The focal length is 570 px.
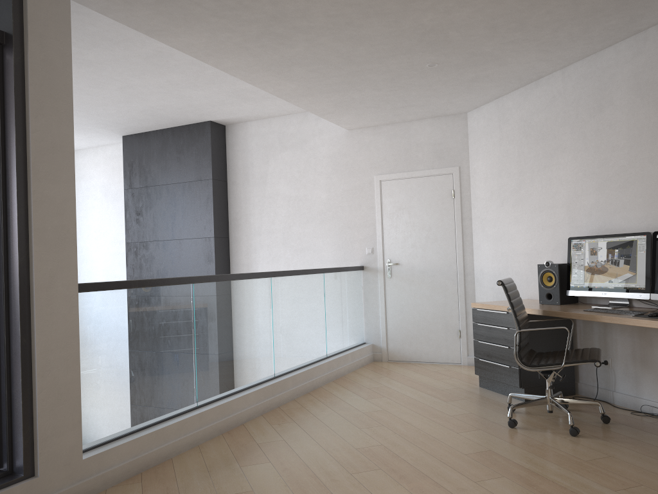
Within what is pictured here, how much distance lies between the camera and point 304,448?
3.57 meters

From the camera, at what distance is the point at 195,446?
3.69 m

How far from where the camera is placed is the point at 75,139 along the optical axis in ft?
26.1

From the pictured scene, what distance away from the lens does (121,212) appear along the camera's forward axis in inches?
326

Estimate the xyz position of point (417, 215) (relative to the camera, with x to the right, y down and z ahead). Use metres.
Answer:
(0.99, -0.35, 6.34)

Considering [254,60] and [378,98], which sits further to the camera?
[378,98]

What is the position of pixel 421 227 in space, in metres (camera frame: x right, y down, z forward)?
(1.02, -0.22, 6.32)

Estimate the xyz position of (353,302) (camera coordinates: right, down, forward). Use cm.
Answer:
(28, 62, 637)

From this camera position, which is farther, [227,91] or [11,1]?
[227,91]

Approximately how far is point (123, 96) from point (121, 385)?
3.80m

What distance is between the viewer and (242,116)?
277 inches

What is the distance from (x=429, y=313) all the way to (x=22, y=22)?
4.73 meters

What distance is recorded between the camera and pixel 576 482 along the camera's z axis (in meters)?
2.89

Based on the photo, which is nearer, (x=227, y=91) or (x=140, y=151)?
(x=227, y=91)

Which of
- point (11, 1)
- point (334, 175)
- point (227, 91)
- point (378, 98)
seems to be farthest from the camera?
point (334, 175)

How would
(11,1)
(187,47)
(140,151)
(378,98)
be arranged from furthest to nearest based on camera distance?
(140,151) > (378,98) > (187,47) > (11,1)

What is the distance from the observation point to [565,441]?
352 centimetres

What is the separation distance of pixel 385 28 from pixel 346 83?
3.81ft

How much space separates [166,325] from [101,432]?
760mm

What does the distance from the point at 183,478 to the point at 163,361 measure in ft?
2.52

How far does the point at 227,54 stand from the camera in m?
4.17

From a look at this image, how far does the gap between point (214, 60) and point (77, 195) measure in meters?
5.36

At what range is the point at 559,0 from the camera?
3480 mm
